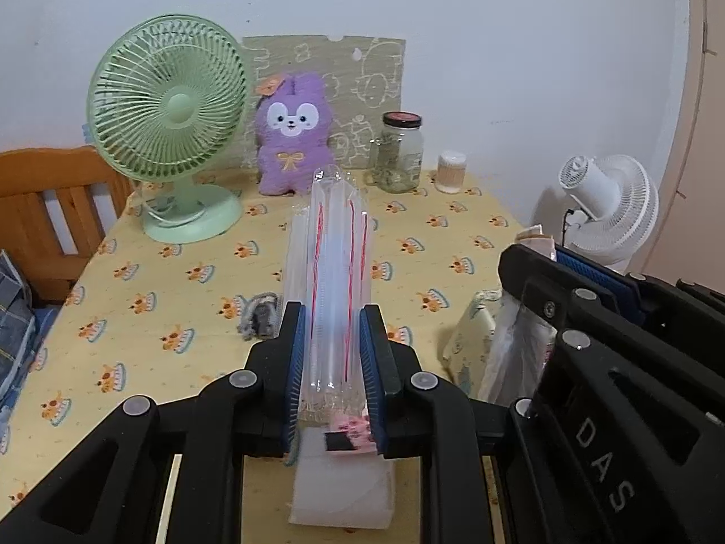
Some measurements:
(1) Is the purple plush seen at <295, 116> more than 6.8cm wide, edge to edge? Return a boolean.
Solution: True
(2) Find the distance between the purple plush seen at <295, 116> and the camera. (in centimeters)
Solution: 58.6cm.
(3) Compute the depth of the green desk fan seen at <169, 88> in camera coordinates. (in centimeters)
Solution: 35.2cm.
